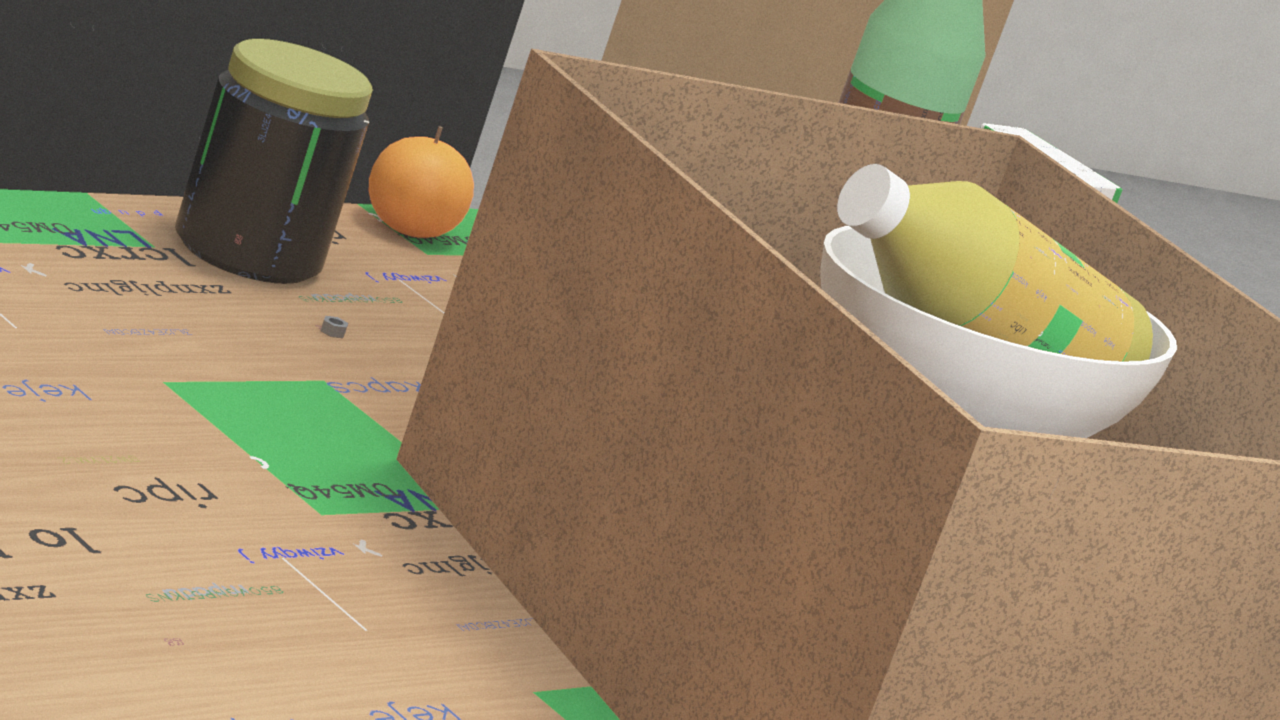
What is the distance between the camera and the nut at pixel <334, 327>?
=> 1.75 m
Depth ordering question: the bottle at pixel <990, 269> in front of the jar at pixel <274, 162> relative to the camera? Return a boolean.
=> true
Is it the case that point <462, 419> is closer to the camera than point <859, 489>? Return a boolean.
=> false
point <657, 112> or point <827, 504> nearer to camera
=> point <827, 504>
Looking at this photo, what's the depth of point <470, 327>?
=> 1.58 m
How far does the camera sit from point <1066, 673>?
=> 1.32 m
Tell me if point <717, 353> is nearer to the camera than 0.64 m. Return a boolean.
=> false
